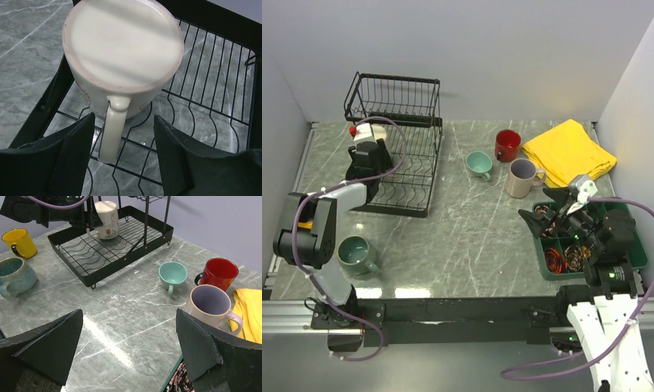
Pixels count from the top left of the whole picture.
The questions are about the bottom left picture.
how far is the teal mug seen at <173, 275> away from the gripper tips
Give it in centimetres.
40.9
